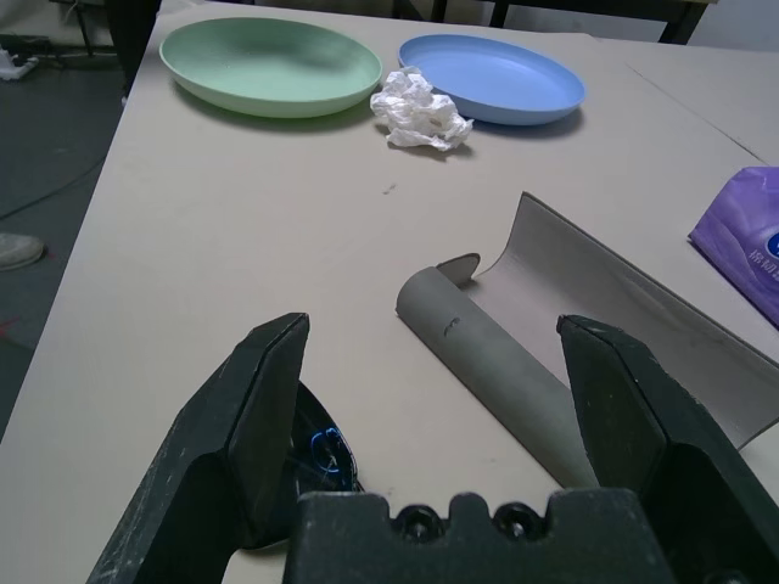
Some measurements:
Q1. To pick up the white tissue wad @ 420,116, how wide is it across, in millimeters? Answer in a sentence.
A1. Measured across, the white tissue wad @ 420,116 comes to 73 millimeters.

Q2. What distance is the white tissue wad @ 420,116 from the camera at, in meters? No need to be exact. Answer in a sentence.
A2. Measured from the camera, the white tissue wad @ 420,116 is 0.37 meters away.

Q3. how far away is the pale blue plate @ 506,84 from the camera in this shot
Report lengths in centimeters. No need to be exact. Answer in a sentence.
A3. Along the camera's viewing axis, the pale blue plate @ 506,84 is 50 centimeters out.

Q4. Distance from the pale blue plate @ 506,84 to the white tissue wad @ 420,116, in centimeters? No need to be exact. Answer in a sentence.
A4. The direct distance between the white tissue wad @ 420,116 and the pale blue plate @ 506,84 works out to 18 centimeters.

